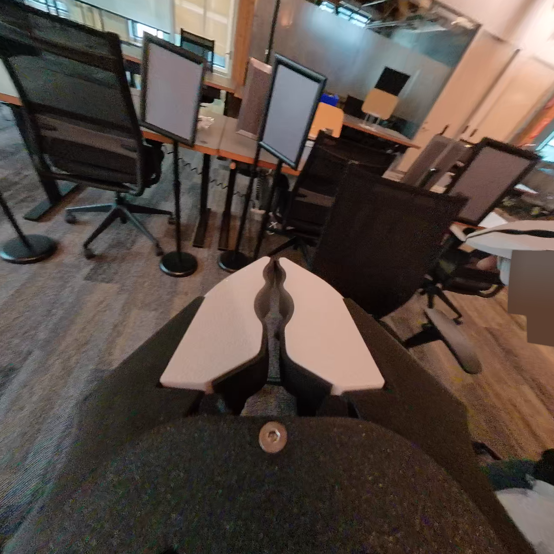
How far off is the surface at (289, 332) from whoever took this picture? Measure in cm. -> about 8 centimetres
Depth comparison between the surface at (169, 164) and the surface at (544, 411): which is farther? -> the surface at (169, 164)
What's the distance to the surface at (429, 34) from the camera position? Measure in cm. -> about 399 centimetres
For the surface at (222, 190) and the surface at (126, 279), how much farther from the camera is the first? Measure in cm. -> about 110 centimetres
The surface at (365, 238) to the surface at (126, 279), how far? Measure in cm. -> about 136 centimetres
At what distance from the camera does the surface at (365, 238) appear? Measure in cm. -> about 79 centimetres
